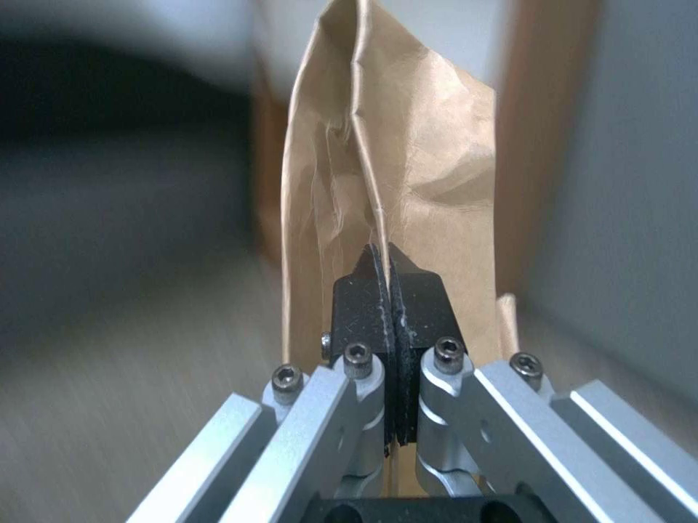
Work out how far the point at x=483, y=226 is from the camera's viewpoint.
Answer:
roughly 16.9 cm
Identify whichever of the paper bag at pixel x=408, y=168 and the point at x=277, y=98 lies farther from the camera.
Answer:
the point at x=277, y=98
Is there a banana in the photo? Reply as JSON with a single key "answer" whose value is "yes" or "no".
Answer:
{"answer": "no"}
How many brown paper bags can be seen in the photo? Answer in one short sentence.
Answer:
There is one brown paper bag.
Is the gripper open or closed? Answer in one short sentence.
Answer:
The gripper is closed, with the paper pinched between its jaws.
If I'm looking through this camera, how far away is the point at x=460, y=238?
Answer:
roughly 16.7 cm
